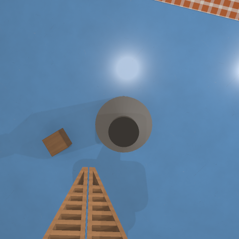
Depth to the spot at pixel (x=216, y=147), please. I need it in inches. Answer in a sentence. Measured from the camera, the spot at pixel (x=216, y=147) is 15.5 in away.
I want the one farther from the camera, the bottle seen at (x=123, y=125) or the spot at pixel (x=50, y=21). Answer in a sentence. Between the spot at pixel (x=50, y=21) and the bottle seen at (x=123, y=125), the one that lies farther from the camera is the spot at pixel (x=50, y=21).
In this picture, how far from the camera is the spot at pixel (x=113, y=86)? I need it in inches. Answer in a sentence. Along the camera's viewing axis, the spot at pixel (x=113, y=86) is 15.1 in out.
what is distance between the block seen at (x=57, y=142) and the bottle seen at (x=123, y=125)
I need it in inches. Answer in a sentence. The distance from the block seen at (x=57, y=142) to the bottle seen at (x=123, y=125) is 7.3 in.
